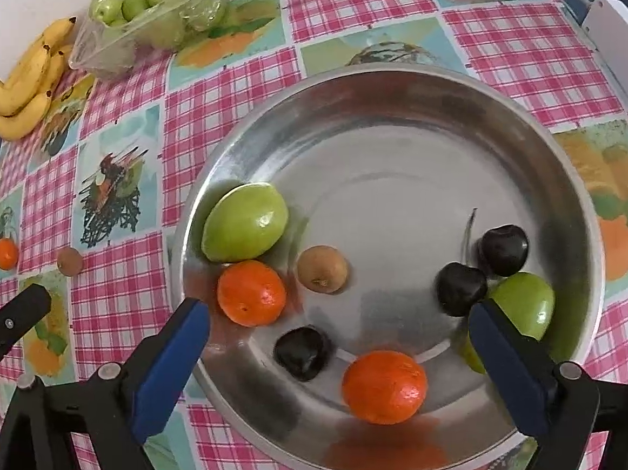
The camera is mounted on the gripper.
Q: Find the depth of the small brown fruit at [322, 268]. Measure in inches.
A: 6.7 in
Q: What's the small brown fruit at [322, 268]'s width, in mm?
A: 30 mm
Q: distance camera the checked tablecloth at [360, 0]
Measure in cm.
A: 25.3 cm
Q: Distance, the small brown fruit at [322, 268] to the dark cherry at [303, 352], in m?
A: 0.045 m
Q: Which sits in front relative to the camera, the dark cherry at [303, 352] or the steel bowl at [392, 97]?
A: the dark cherry
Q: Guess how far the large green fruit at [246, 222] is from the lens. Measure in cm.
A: 17.4 cm
